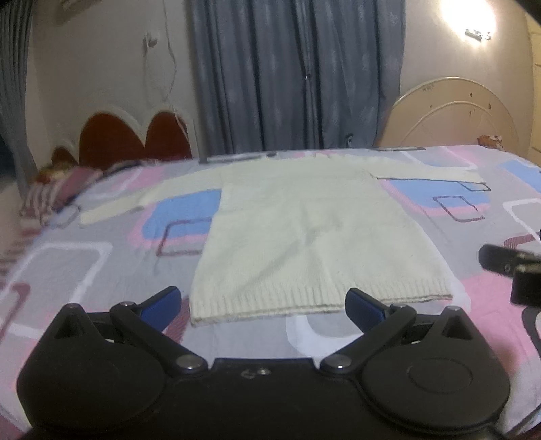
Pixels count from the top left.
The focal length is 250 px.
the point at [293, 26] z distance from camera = 115.0 cm.
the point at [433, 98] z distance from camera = 132.7 cm.
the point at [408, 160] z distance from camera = 65.4 cm.
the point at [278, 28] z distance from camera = 115.0 cm.
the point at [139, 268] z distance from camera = 36.1 cm.
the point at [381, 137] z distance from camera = 145.9 cm.
